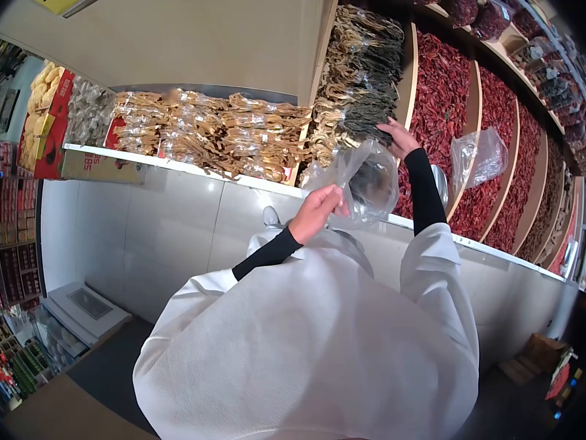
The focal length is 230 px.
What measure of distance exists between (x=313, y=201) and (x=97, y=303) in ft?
8.232

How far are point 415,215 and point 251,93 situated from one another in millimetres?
483

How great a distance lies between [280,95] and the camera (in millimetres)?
505

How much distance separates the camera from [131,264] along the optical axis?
63.80 inches

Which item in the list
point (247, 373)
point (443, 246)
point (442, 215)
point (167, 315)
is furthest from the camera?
point (442, 215)

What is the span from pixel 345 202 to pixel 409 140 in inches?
9.10

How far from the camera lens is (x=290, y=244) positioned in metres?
0.403

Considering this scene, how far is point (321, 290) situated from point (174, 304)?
0.252 meters

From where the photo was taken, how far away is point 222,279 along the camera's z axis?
41.3 centimetres

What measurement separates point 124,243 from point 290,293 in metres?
1.934

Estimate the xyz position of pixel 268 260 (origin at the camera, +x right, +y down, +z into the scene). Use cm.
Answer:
(-4.6, 7.6, 41.9)

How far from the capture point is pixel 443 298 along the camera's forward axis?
0.282 meters

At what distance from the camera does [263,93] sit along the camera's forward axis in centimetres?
49.7

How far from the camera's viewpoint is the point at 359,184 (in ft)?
2.074

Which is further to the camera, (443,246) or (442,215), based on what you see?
(442,215)

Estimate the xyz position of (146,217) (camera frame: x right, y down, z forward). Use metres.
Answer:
(-1.197, -0.019, 1.566)

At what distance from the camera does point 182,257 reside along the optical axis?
1613mm

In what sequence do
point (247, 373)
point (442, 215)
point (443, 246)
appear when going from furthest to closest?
point (442, 215)
point (443, 246)
point (247, 373)

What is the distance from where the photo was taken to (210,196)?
1.502 meters

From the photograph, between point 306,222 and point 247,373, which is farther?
point 306,222

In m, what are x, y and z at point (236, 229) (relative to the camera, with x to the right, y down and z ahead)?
(-0.410, 0.068, 1.599)

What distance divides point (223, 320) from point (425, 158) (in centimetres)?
49.4
